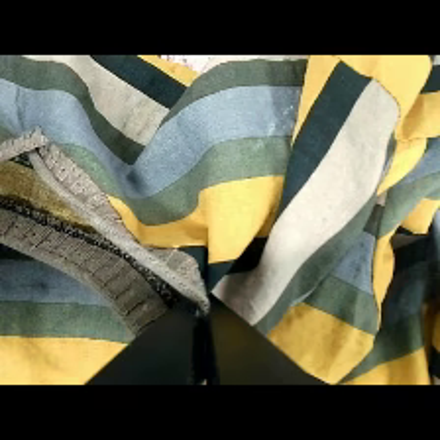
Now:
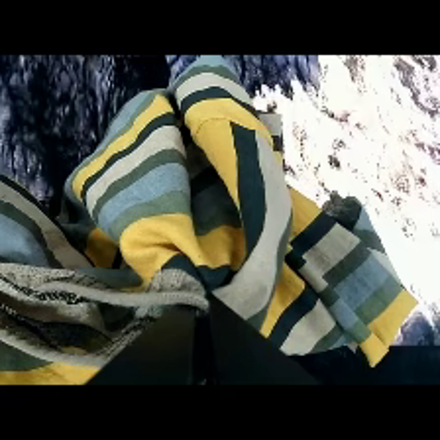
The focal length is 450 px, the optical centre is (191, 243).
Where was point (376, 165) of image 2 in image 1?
out of view
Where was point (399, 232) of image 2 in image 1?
out of view
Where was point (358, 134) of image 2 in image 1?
out of view
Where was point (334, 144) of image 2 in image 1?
out of view
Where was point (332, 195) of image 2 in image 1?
out of view
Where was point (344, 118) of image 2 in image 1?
out of view
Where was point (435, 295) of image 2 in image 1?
out of view
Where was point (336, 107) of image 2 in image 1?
out of view
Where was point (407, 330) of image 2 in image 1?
out of view
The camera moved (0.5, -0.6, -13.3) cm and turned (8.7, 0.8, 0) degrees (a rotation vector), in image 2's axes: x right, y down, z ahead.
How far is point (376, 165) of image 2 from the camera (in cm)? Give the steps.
Same point in image 1: out of view, so can't triangulate
Depth by eye ≈ 39.4 cm
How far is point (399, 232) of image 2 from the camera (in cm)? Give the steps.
Same point in image 1: out of view, so can't triangulate
Depth by eye ≈ 40.4 cm
